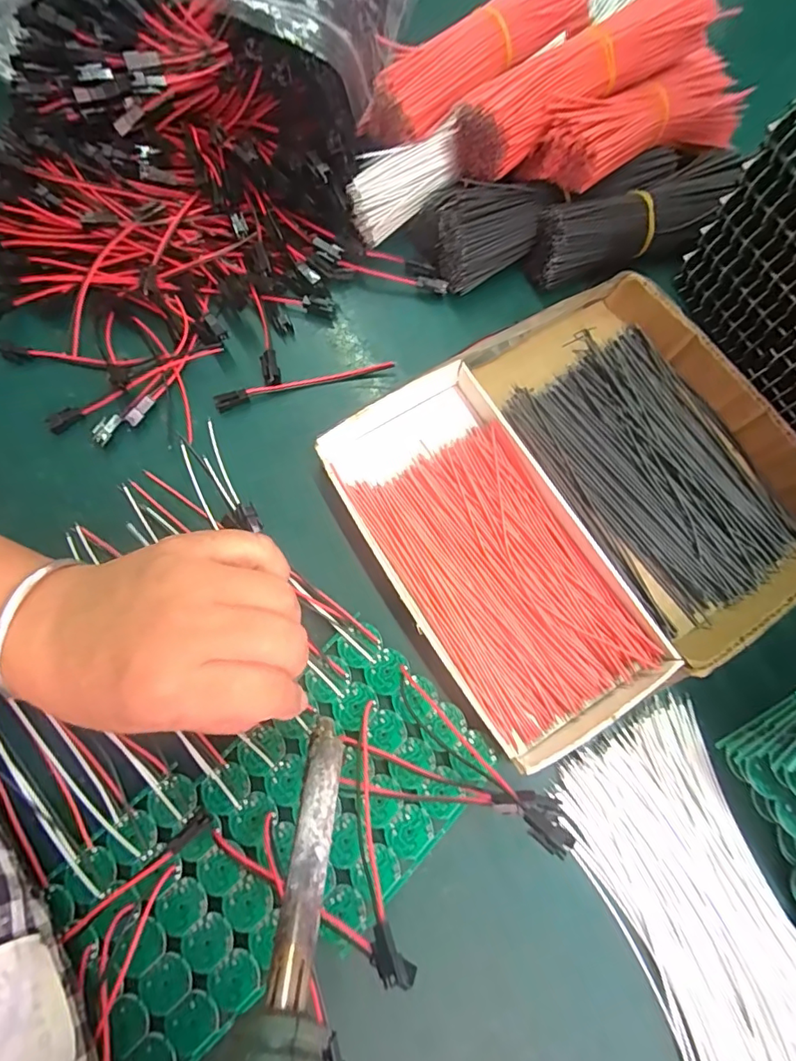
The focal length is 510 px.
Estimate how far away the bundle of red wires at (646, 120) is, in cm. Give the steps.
Edges: (525, 181), (750, 89)
True span ≈ 13.5 cm
Span in the image = sqrt((750 - 525)^2 + (181 - 89)^2) = 243 px
Depth = focal length * true span / span in the image = 510 * 13.5 / 243 = 28.3 cm
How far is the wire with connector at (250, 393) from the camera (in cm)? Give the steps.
Edges: (214, 405), (393, 362)
True span ≈ 10.4 cm
Span in the image = sqrt((393 - 214)^2 + (405 - 362)^2) = 184 px
Depth = focal length * true span / span in the image = 510 * 10.4 / 184 = 28.8 cm
